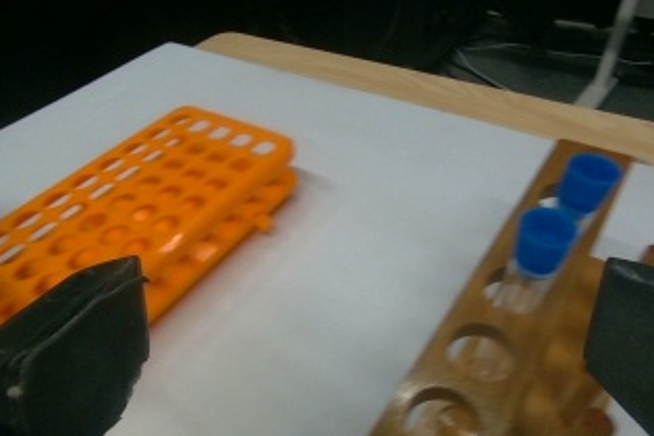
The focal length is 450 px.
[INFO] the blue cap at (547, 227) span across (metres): 0.015
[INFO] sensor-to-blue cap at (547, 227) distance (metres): 0.135
